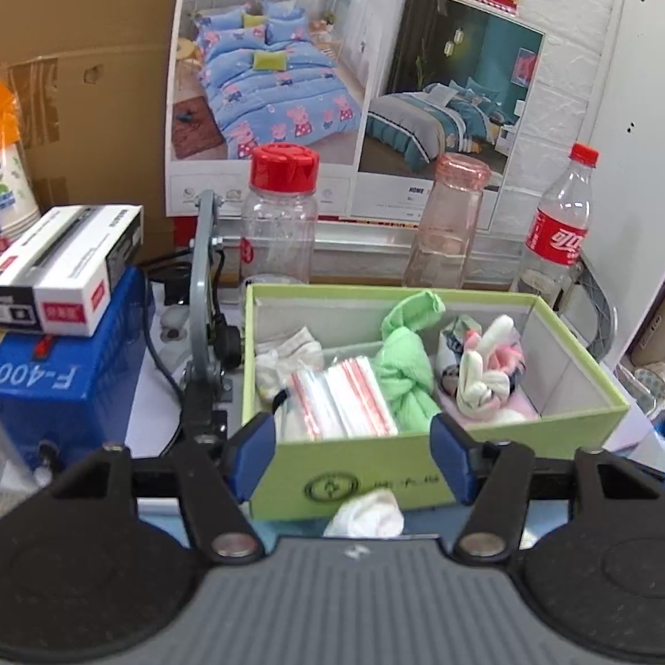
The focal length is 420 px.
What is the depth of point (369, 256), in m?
0.437
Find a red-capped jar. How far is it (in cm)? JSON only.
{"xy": [282, 214], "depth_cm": 32.3}
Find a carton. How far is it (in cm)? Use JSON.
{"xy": [64, 268], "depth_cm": 24.0}
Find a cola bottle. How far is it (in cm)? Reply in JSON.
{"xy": [558, 226], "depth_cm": 39.0}
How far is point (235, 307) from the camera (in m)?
0.419
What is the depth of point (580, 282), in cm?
43.8
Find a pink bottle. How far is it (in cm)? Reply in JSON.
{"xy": [447, 220], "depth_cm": 38.0}
